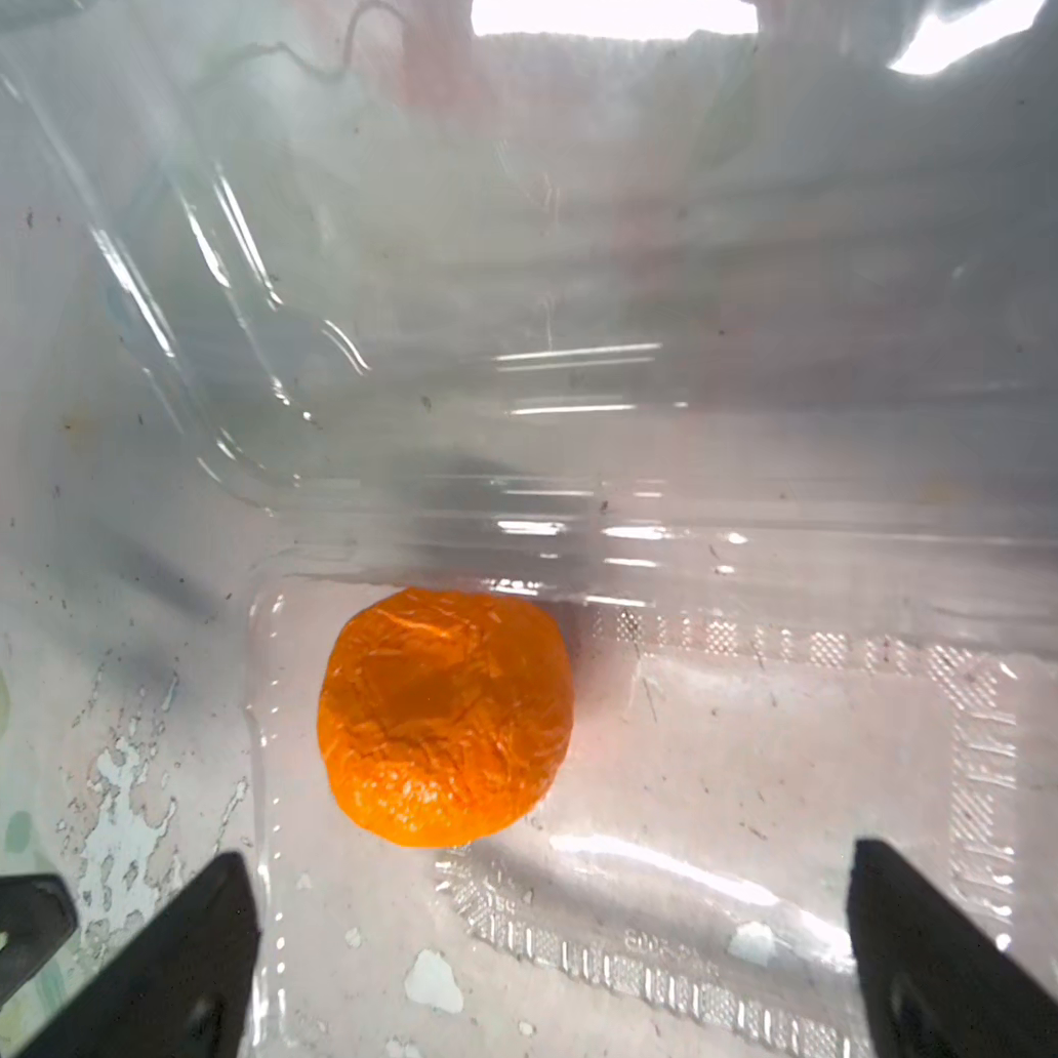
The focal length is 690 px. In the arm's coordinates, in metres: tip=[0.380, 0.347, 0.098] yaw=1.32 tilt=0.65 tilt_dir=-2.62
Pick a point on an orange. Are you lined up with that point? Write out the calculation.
Orange: at (445, 700)
Going straight down, the gripper lands at: (694, 699)
Error right in the image ≈ -0.034 m
Error up in the image ≈ 0.010 m
Image right, in the arm's axes = (cos(yaw), sin(yaw)) = (cos(1.32), sin(1.32)) = (0.248, 0.969)
Image up, in the arm's axes = (-sin(yaw), cos(yaw)) = (-0.969, 0.248)
Move = error right · image right + error up · image up = -0.034 · (0.248, 0.969) + 0.010 · (-0.969, 0.248) = (-0.018, -0.030) m
Goal = tip + move = (0.380, 0.347) + (-0.018, -0.030) = (0.362, 0.317) m
Distance to move = √((-0.018)² + (-0.030)²) = 0.035 m
Lined up (within 0.02 m)? 0.035 ≥ 0.02, so no
